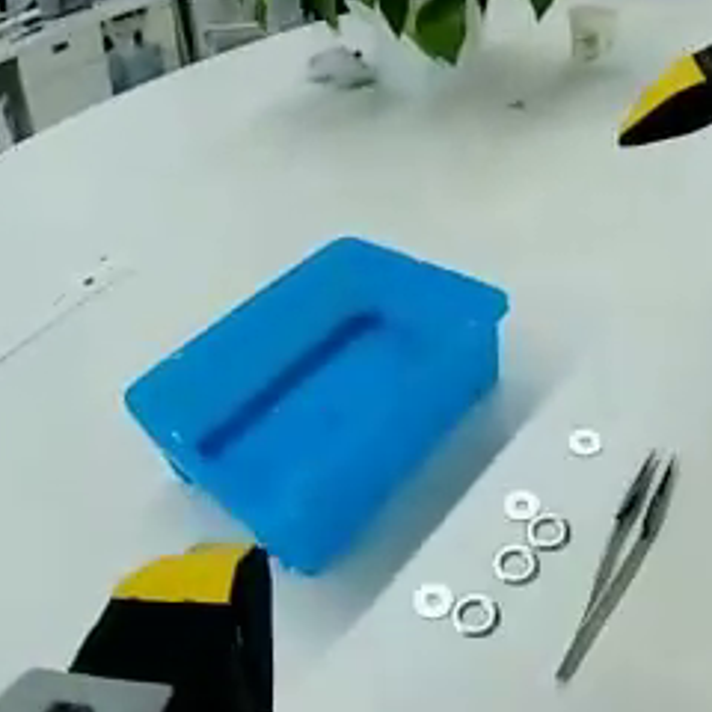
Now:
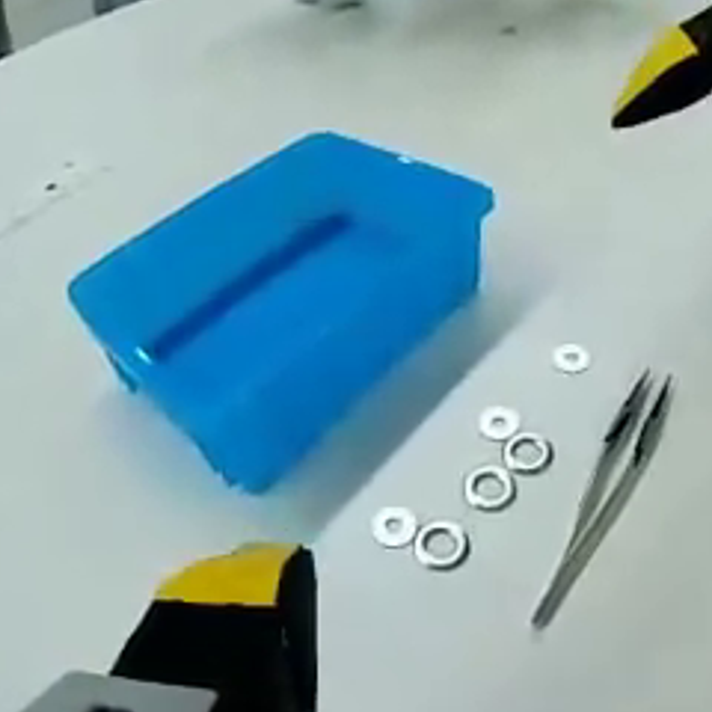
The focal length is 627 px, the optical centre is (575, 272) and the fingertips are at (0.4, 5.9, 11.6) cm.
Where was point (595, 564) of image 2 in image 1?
[610, 626]
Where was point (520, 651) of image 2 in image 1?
[550, 701]
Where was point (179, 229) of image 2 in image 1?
[222, 337]
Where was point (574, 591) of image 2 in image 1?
[593, 650]
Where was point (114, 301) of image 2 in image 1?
[166, 404]
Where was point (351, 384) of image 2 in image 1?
[388, 476]
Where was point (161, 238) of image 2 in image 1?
[206, 346]
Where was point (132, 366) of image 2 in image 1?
[186, 465]
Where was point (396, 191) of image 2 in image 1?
[416, 294]
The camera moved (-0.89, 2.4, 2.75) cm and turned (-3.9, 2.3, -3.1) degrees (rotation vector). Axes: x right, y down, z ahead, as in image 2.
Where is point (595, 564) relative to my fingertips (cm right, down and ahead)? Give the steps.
In image 1: (610, 626)
Lens distortion: noticeable, but triangulation still works here
With the camera's turn undone = (610, 626) rotated by (3.9, -2.3, 3.1) degrees = (567, 572)
Disparity in x = 567 − 595 = -28 px
Pixels from centre = 567 − 575 = -8 px
Depth = (focal length × move right − pixels from centre × move ahead) / disparity = (627 × (-0.89) − (-8) × 2.75) / (-28) = (-558.03 − (-22)) / (-28) = -536.03 / (-28) = 19.1 cm
Right of the camera ≈ 0.7 cm
Down from the camera ≈ 9.7 cm
From the fingertips = (right, down, depth) − fingertips = (0.7, 9.7, 19.1) − (0.4, 5.9, 11.6) = (0.3, 3.8, 7.5) cm
Would the fingertips close on that exact spot? no
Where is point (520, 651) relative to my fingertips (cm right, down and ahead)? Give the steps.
In image 1: (550, 701)
Lens distortion: too large to triangulate
Depth by eye ≈ 16.9 cm
Right of the camera ≈ -1.7 cm
Down from the camera ≈ 11.8 cm
From the fingertips = (right, down, depth) − fingertips = (-1.7, 11.8, 16.9) − (0.4, 5.9, 11.6) = (-2.1, 5.9, 5.3) cm
Would the fingertips close on that exact spot? no
